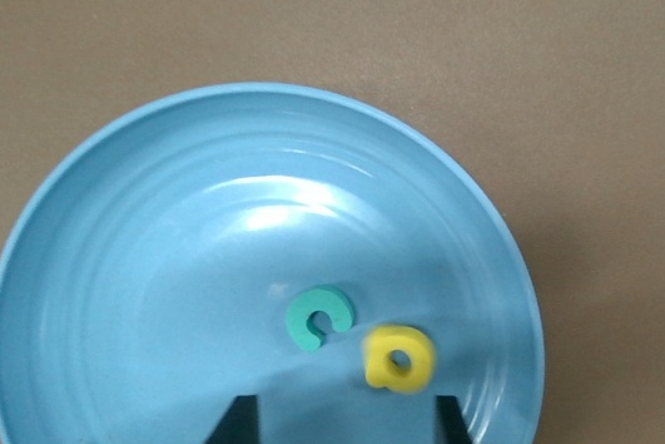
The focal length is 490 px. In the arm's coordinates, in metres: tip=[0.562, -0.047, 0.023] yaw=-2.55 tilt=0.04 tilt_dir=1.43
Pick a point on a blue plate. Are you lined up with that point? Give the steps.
Blue plate: pixel (155, 261)
Going straight down, the gripper lands at: (351, 388)
Offset right in the image ≈ -0.074 m
Offset up in the image ≈ 0.051 m
Image right, in the arm's axes = (cos(yaw), sin(yaw)) = (cos(-2.55), sin(-2.55)) = (-0.830, -0.558)
Image up, in the arm's axes = (-sin(yaw), cos(yaw)) = (0.558, -0.830)
Move = offset right × image right + offset up × image up = -0.074 × (-0.830, -0.558) + 0.051 × (0.558, -0.830) = (0.090, -0.001) m
New position = tip + move = (0.562, -0.047) + (0.090, -0.001) = (0.652, -0.048) m
Distance to move = √(0.090² + (-0.001)²) = 0.090 m
Lined up (within 0.02 m)? 0.090 ≥ 0.02, so no
